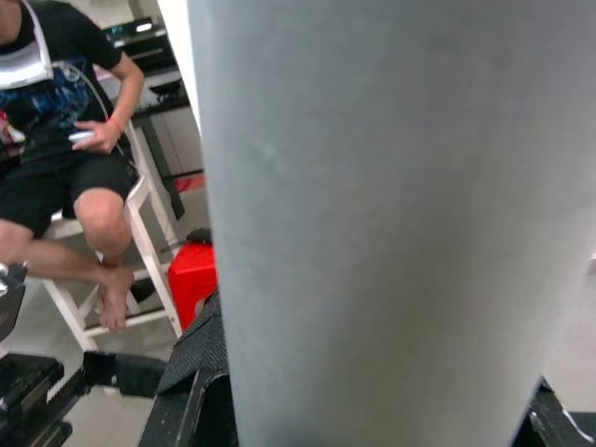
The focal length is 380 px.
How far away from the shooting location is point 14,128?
104.4cm

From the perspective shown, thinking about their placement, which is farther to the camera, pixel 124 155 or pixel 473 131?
pixel 124 155

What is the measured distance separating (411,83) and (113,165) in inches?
45.61

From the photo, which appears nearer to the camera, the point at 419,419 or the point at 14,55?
the point at 419,419

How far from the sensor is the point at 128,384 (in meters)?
0.22

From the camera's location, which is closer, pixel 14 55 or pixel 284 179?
pixel 284 179

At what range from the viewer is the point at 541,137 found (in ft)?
0.13

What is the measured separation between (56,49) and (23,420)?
3.635ft

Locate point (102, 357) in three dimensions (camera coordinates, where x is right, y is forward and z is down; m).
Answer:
(-0.119, 0.226, 0.084)

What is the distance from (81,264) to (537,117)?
3.957 ft

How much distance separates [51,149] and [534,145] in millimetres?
1258

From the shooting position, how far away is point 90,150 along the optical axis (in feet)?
3.51

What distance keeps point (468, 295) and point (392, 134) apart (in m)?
0.02

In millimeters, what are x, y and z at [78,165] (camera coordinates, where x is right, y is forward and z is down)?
(-619, 1051, -152)

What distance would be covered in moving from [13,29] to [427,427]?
1.25m

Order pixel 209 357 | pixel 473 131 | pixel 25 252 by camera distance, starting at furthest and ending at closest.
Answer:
pixel 25 252
pixel 209 357
pixel 473 131

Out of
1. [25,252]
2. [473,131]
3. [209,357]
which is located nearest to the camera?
[473,131]

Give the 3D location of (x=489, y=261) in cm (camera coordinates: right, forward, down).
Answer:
(2.2, 4.3, 0.5)

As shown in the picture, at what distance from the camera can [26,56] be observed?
0.98 meters

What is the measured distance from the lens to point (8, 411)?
19.2cm

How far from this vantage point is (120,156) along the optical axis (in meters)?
1.11

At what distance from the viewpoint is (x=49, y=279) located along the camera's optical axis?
3.350 feet

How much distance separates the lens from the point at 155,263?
3.550 ft
